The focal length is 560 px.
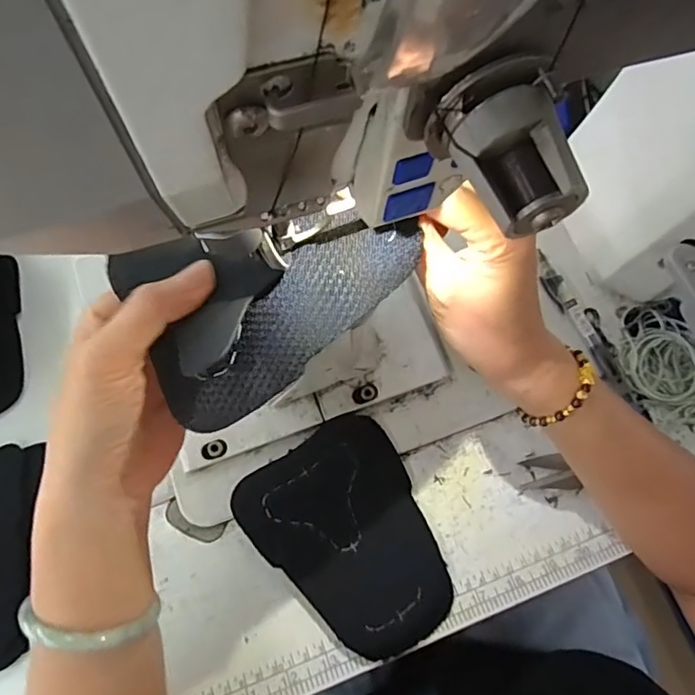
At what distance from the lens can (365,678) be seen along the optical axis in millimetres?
498

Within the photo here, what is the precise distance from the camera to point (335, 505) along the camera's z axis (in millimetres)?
375

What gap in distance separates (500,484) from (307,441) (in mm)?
139

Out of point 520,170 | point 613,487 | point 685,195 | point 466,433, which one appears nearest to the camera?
point 520,170

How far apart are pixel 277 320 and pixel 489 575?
0.241m

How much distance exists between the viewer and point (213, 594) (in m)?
0.366

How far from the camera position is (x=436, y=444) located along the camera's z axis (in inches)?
15.91

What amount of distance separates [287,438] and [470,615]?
0.544 feet

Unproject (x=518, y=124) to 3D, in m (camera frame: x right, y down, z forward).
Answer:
(0.033, -0.043, 0.107)

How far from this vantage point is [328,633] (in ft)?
1.166

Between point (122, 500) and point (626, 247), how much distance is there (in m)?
0.366

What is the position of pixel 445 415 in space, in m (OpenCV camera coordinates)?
(0.072, 0.050, 0.409)

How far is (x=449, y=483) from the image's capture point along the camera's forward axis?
39.4 cm

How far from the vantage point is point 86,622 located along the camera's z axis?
25.2cm

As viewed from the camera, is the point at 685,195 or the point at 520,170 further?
the point at 685,195

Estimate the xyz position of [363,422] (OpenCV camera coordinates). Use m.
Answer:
(0.011, 0.053, 0.398)

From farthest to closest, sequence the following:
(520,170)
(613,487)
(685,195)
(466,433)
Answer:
(466,433) > (685,195) > (613,487) > (520,170)

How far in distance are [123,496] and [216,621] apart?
0.152 m

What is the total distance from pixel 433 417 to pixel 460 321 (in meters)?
0.161

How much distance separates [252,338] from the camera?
0.787ft

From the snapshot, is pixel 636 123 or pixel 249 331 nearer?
pixel 249 331

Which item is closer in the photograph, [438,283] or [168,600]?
[438,283]

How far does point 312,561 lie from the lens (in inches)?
14.29
